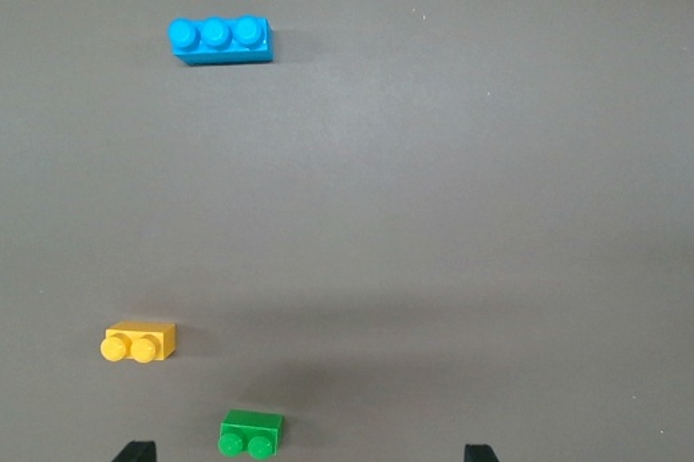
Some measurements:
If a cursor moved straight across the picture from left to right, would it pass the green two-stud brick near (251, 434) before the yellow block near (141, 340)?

No.

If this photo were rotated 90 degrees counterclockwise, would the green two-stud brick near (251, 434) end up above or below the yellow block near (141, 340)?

Above.

